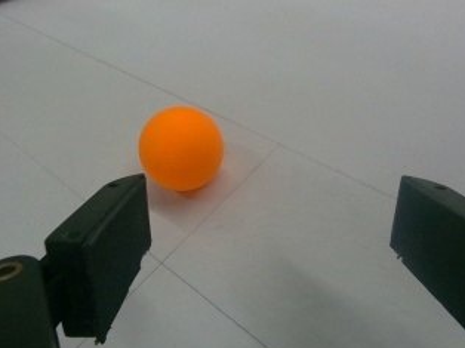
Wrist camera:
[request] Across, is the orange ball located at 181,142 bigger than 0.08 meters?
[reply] No.
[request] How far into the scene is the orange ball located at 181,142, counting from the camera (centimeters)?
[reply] About 14 centimeters from the camera.
